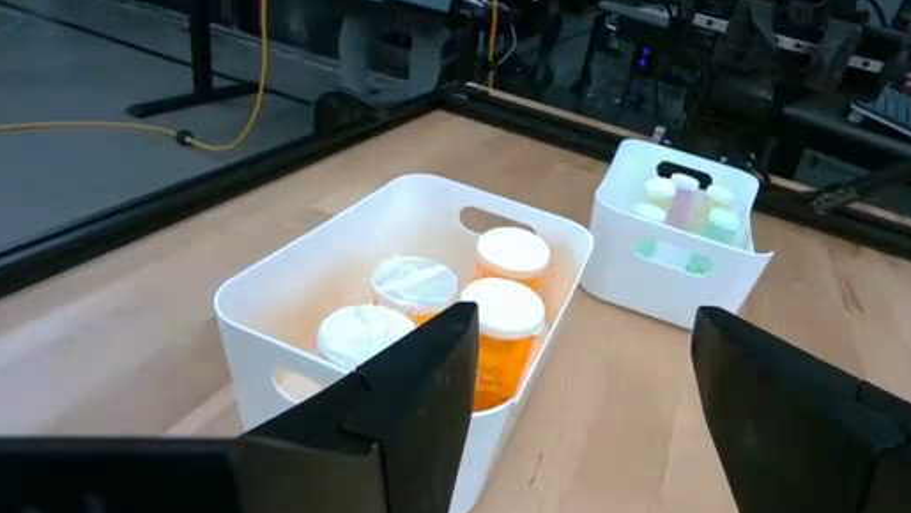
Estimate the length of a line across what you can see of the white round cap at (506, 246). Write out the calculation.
True size ≈ 4.4 cm
Edges: (483, 235), (545, 266)
Size in the image = √((545 - 483)² + (266 - 235)²) = 69 px
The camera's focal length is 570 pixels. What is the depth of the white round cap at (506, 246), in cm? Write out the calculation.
Depth = focal length × true size / size in the image = 570 × 4.4 / 69 = 36.3 cm
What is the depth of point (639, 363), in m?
0.41
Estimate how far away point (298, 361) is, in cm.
23.2
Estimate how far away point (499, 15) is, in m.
2.46
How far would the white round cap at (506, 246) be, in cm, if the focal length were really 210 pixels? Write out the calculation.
Depth = focal length × true size / size in the image = 210 × 4.4 / 69 = 13.4 cm
